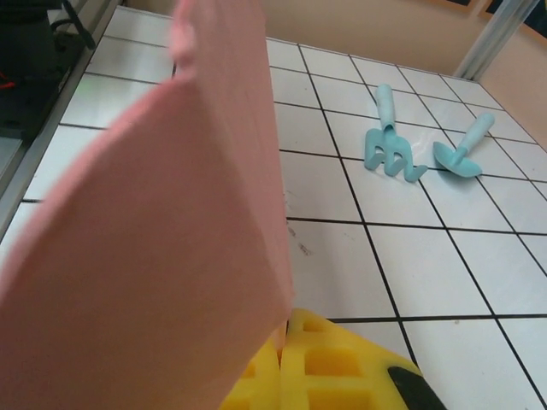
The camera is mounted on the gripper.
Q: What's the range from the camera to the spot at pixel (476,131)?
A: about 49 cm
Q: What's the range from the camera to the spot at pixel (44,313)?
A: about 4 cm
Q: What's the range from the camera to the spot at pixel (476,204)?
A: about 41 cm
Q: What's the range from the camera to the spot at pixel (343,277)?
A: about 29 cm
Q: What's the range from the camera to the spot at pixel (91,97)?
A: about 36 cm
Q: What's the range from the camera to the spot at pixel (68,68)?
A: about 37 cm
